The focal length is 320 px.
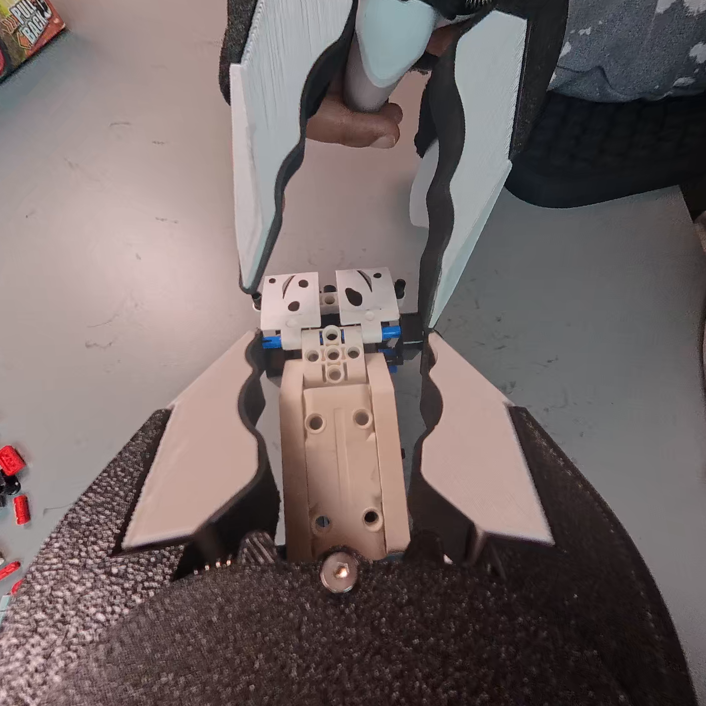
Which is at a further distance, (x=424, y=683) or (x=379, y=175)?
(x=379, y=175)

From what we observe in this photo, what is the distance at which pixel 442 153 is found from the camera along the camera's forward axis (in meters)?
0.12

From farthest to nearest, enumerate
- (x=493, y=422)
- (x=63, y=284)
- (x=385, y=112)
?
(x=63, y=284)
(x=385, y=112)
(x=493, y=422)

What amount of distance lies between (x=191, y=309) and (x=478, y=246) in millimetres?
204

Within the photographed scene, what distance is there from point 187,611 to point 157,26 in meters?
0.45

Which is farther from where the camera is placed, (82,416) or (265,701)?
(82,416)

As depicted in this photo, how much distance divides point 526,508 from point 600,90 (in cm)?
31.0

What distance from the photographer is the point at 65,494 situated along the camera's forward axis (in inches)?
7.12

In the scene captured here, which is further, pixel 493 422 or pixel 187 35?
pixel 187 35

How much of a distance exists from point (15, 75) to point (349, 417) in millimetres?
425

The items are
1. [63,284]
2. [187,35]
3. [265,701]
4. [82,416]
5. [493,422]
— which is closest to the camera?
[265,701]

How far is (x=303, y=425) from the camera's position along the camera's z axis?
11.2cm

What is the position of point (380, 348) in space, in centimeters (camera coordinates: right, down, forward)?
(1.2, -0.2, 13.8)

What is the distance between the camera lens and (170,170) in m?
0.25

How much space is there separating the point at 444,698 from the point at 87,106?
16.24 inches

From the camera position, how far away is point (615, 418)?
7.68 inches

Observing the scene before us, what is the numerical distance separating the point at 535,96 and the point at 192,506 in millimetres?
158

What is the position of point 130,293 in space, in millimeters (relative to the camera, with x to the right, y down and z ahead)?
(-152, -40, 222)

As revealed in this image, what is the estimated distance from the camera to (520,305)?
0.22 metres

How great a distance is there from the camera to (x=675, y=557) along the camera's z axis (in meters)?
0.17

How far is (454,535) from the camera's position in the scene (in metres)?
0.07

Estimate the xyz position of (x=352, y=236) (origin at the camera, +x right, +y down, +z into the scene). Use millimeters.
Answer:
(0, -83, 236)

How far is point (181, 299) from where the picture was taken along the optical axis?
0.22 meters
